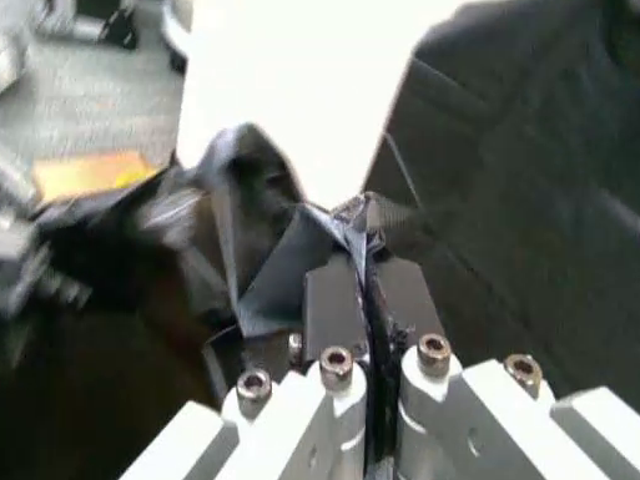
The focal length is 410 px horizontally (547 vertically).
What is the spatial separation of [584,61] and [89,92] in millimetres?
1003

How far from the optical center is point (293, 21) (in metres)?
0.567

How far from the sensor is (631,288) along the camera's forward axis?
318mm

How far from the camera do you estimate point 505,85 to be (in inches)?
13.84

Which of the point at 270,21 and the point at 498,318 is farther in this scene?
the point at 270,21

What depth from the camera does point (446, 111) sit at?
379mm

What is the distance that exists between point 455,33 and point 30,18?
1090mm

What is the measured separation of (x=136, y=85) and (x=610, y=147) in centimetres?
106.4

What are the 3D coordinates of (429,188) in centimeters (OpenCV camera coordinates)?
(10.9, -3.9, 40.9)

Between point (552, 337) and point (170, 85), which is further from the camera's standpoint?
point (170, 85)

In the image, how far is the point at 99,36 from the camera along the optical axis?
1081 mm

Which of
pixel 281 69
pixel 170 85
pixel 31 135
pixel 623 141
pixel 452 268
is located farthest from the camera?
pixel 170 85

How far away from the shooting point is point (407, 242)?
0.440m

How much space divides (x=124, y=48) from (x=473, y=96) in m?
1.079

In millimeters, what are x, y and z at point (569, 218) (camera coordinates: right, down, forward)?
(208, -13, 343)

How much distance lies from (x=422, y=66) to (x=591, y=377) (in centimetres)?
25.0

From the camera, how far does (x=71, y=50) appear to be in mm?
1028

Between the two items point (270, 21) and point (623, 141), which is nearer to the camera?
point (623, 141)

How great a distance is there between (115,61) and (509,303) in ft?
3.606

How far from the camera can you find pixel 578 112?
0.326m

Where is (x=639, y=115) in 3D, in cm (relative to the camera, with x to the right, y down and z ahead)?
(23.5, -6.9, 30.2)

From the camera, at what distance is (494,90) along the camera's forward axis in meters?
0.357

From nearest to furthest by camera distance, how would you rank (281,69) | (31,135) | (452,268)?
(452,268) < (281,69) < (31,135)
